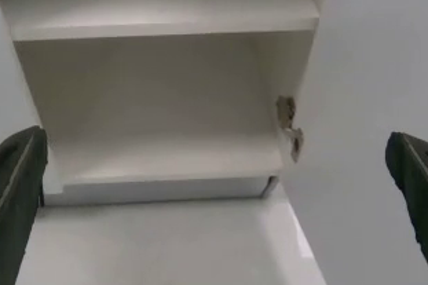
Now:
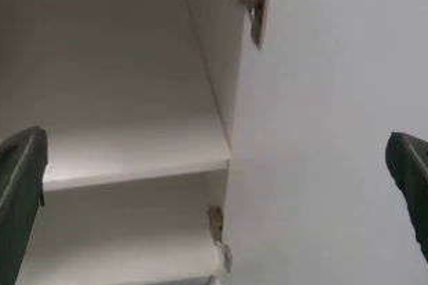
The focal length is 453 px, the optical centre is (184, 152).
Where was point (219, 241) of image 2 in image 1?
[289, 128]
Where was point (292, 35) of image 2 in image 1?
out of view
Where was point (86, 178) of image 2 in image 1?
[169, 26]
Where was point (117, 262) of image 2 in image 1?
[178, 155]
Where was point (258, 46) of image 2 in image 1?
out of view
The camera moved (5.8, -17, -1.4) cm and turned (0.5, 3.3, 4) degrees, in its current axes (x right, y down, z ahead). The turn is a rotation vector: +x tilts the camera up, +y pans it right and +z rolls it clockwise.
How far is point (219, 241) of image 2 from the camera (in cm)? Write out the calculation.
In image 1: (289, 128)
Lens distortion: small
Without the rotation = (289, 128) rotated by (-0.5, -3.3, -4) degrees = (260, 126)
Disparity in y = 126 - 241 = -115 px
Pixels from centre = 126 - 152 = -26 px
Depth = (focal length * move down - pixels from centre * move ahead) / disparity = (453 * (-17) - (-26) * (-1.4)) / (-115) = (-7701 - 36.4) / (-115) = -7737.4 / (-115) = 67.3 cm
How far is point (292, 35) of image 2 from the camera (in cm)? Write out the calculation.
In image 1: out of view, so can't triangulate
Depth ≈ 32.7 cm
